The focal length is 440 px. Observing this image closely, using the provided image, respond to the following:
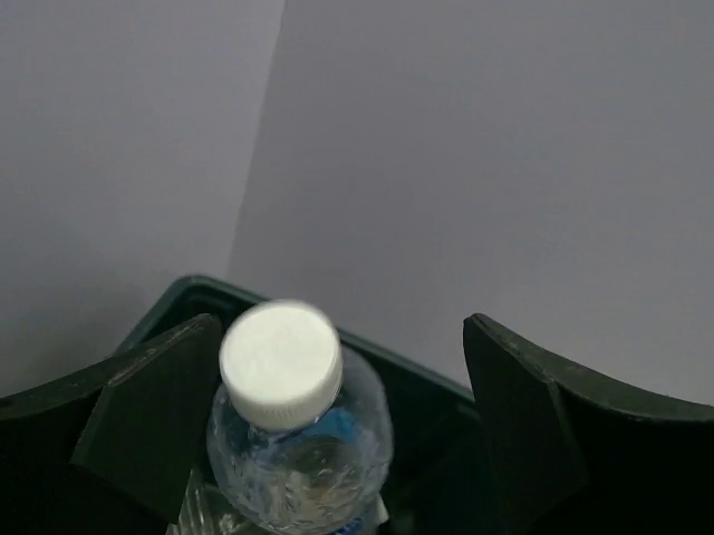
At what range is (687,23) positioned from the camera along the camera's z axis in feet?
0.988

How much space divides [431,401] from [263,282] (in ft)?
0.932

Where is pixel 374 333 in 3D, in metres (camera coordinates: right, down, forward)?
(0.018, 0.076, 0.554)

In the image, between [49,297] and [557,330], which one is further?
[557,330]

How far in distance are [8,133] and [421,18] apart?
30.3cm

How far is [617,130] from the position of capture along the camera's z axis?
1.141 ft

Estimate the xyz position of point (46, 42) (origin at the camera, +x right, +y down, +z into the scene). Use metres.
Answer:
(-0.163, -0.120, 0.224)

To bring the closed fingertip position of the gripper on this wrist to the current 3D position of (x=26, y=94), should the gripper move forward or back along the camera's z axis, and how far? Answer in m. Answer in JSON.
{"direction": "forward", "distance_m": 0.081}

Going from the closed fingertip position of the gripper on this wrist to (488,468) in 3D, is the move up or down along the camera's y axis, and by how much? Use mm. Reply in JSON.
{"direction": "down", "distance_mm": 147}

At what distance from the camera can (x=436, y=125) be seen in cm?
39.8

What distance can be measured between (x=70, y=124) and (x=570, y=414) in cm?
30.8

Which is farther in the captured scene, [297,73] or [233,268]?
[233,268]

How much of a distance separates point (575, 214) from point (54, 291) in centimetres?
44.1

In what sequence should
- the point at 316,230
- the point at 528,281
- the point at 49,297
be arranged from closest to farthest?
the point at 49,297, the point at 528,281, the point at 316,230

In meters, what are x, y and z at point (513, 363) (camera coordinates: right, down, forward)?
(0.037, 0.022, 0.105)

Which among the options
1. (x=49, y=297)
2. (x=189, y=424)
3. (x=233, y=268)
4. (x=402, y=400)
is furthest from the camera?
(x=233, y=268)

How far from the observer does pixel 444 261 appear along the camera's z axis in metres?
0.465

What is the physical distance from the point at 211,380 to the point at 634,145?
36.7cm

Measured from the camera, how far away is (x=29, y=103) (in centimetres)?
23.4

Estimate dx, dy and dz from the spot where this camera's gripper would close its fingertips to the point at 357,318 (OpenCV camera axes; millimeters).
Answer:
(3, 40, 403)

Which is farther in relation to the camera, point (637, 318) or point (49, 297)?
point (637, 318)

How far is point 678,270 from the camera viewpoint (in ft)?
1.255

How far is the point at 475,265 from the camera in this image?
454 millimetres

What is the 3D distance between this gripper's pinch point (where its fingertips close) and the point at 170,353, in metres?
0.058

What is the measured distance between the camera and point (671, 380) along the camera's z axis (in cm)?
43.6

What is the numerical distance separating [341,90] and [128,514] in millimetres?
395

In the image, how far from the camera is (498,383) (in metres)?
0.118
